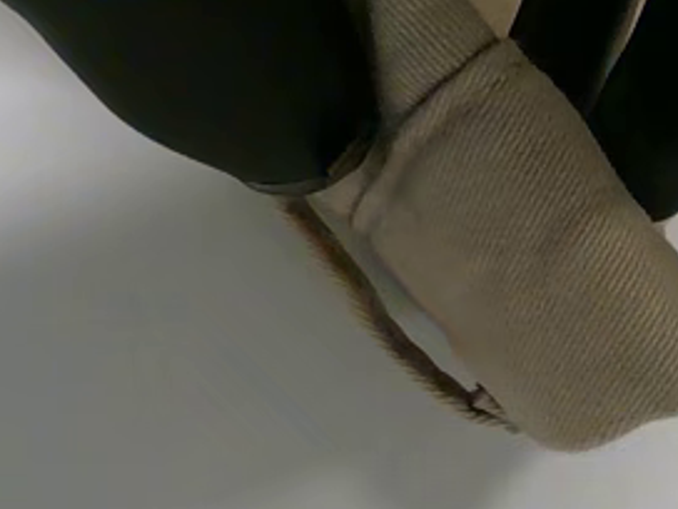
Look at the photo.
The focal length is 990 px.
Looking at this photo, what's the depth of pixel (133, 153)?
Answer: 16.9cm.
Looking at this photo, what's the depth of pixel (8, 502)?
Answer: 14.3cm.
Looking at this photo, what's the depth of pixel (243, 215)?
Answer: 17.1cm.
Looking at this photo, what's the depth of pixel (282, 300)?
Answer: 16.8cm.
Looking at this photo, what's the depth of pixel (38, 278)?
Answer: 15.6cm.
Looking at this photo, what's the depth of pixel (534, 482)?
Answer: 17.0cm.
